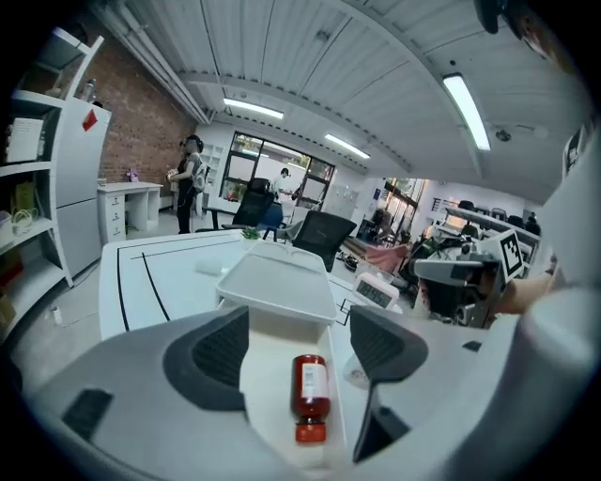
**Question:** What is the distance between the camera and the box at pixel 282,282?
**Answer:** Approximately 25.9 centimetres.

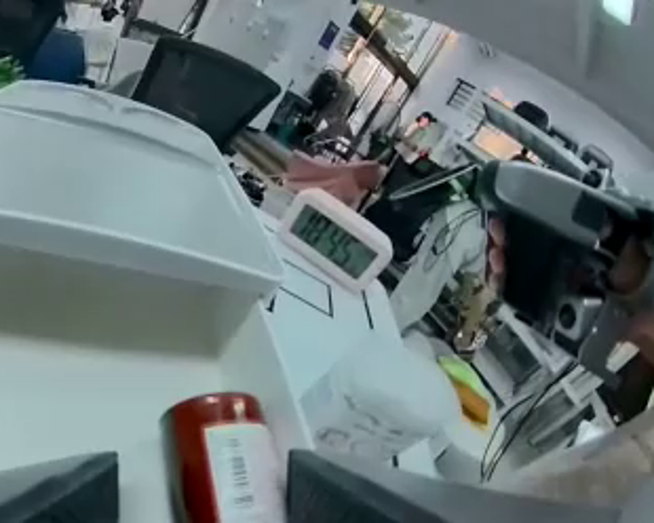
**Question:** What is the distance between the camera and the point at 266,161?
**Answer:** Approximately 401.5 centimetres.

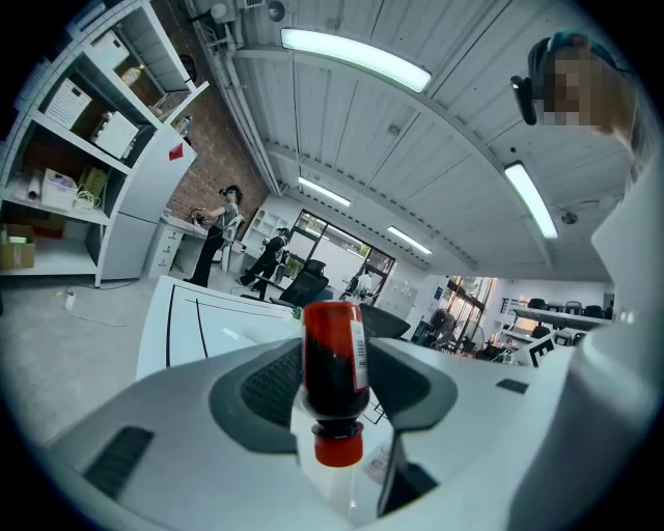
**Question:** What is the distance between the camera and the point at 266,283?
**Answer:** Approximately 162.7 centimetres.

